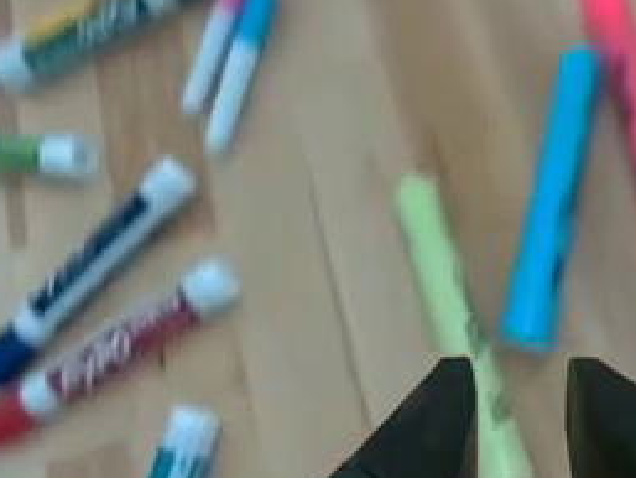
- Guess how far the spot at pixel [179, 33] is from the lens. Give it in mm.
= 398
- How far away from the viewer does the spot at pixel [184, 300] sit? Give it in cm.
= 32.1
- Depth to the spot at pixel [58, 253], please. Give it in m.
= 0.374
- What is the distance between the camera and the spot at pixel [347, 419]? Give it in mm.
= 295
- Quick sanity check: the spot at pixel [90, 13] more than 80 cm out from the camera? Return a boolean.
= false
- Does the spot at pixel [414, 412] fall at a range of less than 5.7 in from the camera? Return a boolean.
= true
